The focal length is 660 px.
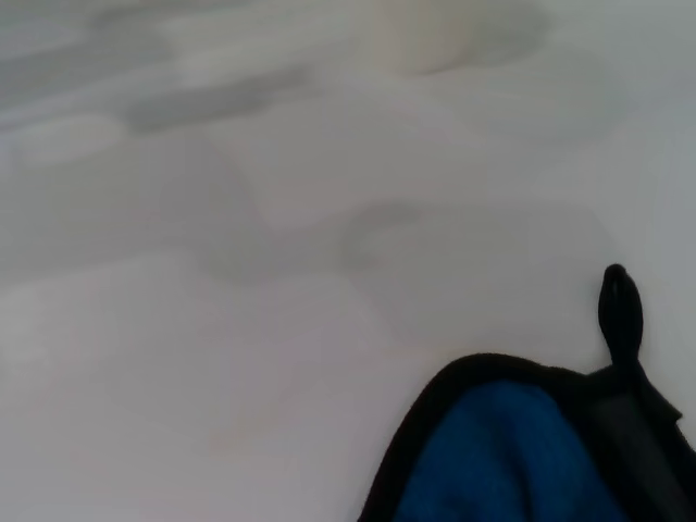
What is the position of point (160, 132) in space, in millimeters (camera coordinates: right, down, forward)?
(-73, -49, 249)

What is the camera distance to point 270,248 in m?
0.23

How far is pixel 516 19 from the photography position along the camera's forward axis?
272 millimetres

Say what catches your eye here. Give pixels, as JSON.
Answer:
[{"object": "rag", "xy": [523, 458]}]

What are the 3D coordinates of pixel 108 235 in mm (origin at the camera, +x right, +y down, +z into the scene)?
(-86, -9, 232)

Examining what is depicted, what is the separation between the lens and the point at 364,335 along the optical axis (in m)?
0.22

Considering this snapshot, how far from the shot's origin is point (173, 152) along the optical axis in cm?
24.5

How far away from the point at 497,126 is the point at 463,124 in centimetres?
1.3

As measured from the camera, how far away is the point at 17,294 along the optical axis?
0.22 meters

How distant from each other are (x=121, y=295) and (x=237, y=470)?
0.07 metres

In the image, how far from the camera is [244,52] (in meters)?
0.27

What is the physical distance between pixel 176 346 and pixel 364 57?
13.5 centimetres

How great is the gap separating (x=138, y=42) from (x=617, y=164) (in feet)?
0.63

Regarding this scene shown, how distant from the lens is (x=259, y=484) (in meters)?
0.20

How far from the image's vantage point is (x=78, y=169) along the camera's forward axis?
243mm
